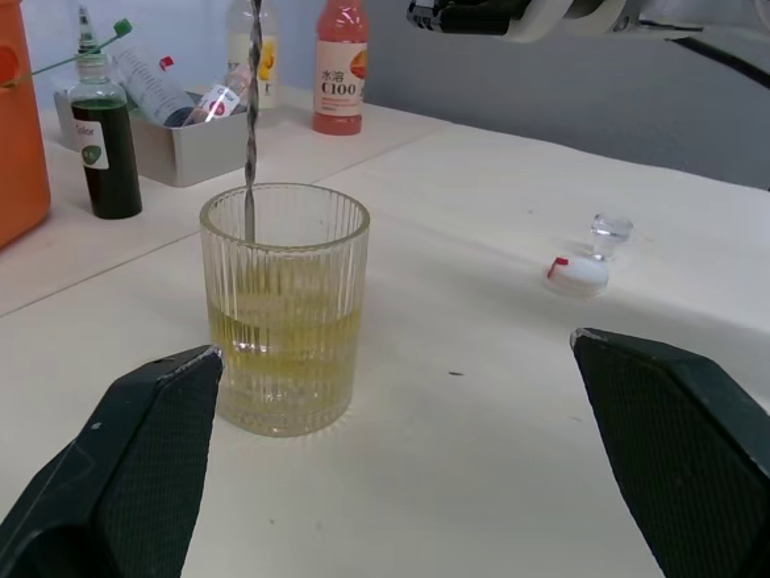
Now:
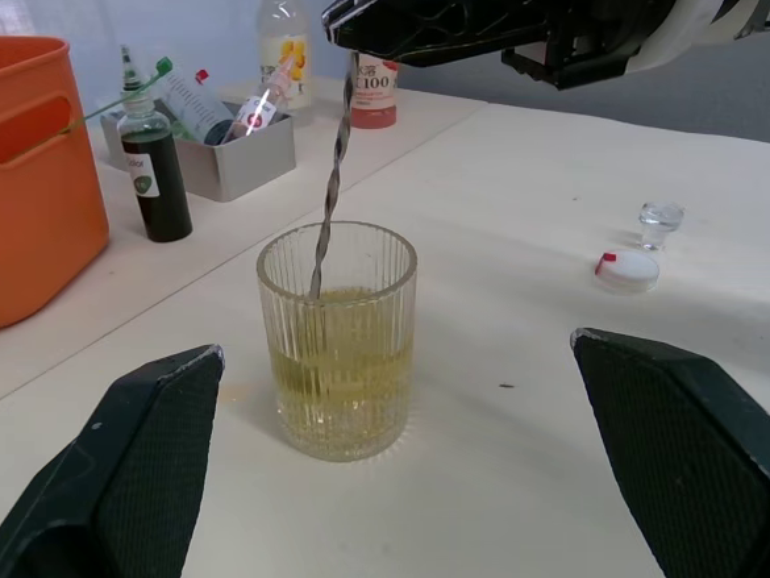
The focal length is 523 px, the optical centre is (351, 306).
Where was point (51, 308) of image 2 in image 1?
out of view
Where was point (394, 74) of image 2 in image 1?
[361, 83]
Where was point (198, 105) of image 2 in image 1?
[159, 91]
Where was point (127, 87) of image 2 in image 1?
[81, 50]
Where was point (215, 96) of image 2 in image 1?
[178, 86]
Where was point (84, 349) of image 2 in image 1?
[8, 314]
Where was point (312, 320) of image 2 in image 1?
[257, 272]
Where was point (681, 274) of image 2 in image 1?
[628, 282]
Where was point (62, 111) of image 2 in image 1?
[8, 64]
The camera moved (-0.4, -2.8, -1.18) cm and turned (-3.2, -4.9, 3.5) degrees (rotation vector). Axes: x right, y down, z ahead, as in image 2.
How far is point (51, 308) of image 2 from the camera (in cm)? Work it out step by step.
In image 1: out of view, so can't triangulate
Depth by eye ≈ 35.7 cm
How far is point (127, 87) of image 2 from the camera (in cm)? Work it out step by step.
In image 1: (81, 50)
Lens distortion: small
Corrected for the turn = (81, 50) rotated by (3.2, 4.9, -3.5) degrees = (113, 40)
Disparity in y = 40 − 87 = -47 px
Pixels from centre = 40 − 306 = -266 px
Depth = (focal length × move down − pixels from centre × move ahead) / disparity = (523 × (-2.8) − (-266) × (-1.18)) / (-47) = (-1464.4 − 313.88) / (-47) = -1778.28 / (-47) = 37.8 cm
